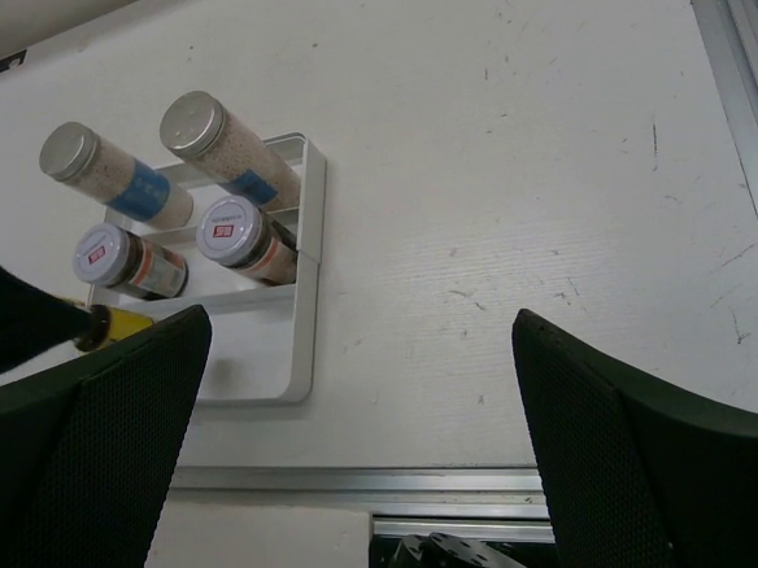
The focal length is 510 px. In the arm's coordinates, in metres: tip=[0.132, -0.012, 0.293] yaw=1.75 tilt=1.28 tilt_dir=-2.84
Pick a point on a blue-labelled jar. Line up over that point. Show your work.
Blue-labelled jar: at (78, 158)
Spot straight below the gripper: (513, 408)
Error right in the image: about -0.347 m
Error up in the image: about 0.216 m
Image right, in the arm's axes = (cos(yaw), sin(yaw)) = (cos(1.75), sin(1.75)) = (-0.178, 0.984)
Image up, in the arm's axes = (-sin(yaw), cos(yaw)) = (-0.984, -0.178)
Move = error right * image right + error up * image up = -0.347 * (-0.178, 0.984) + 0.216 * (-0.984, -0.178) = (-0.151, -0.380) m
New position = tip + move = (0.132, -0.012) + (-0.151, -0.380) = (-0.019, -0.392) m
Length of the move = sqrt((-0.151)^2 + (-0.380)^2) = 0.409 m
Already lined up (within 0.02 m)? 0.409 >= 0.02, so no
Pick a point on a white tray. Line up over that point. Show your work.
White tray: at (260, 361)
Spot straight below the gripper: (513, 408)
Error right in the image: about -0.237 m
Error up in the image: about 0.051 m
Image right, in the arm's axes = (cos(yaw), sin(yaw)) = (cos(1.75), sin(1.75)) = (-0.178, 0.984)
Image up, in the arm's axes = (-sin(yaw), cos(yaw)) = (-0.984, -0.178)
Move = error right * image right + error up * image up = -0.237 * (-0.178, 0.984) + 0.051 * (-0.984, -0.178) = (-0.008, -0.242) m
New position = tip + move = (0.132, -0.012) + (-0.008, -0.242) = (0.124, -0.254) m
Length of the move = sqrt((-0.008)^2 + (-0.242)^2) = 0.242 m
Already lined up (within 0.02 m)? 0.242 >= 0.02, so no
